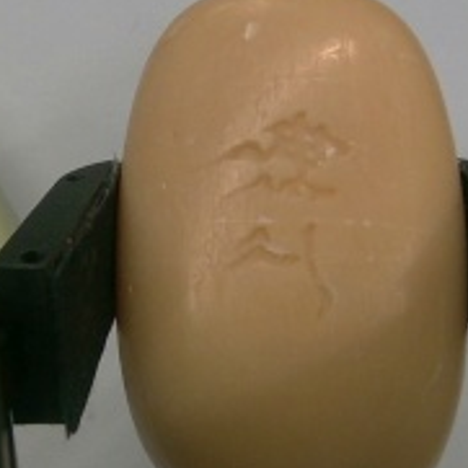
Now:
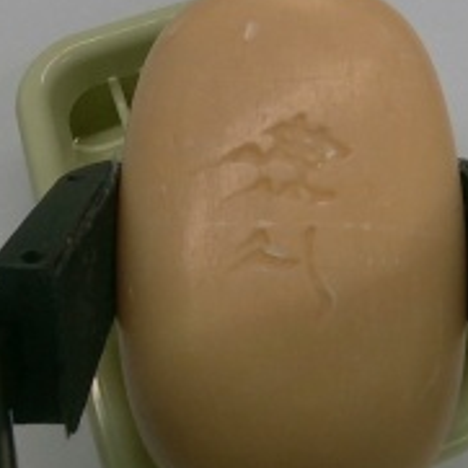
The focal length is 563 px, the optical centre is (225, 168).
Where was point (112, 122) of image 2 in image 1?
out of view
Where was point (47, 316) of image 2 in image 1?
on the gripper
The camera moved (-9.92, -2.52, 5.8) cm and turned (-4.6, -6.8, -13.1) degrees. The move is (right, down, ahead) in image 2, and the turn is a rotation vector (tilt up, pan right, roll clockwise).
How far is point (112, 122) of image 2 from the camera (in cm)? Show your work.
Same point in image 1: out of view, so can't triangulate
Depth ≈ 15.9 cm
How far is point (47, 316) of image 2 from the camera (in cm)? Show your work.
Same point in image 1: it moves with the camera, so can't triangulate
Depth ≈ 6.7 cm
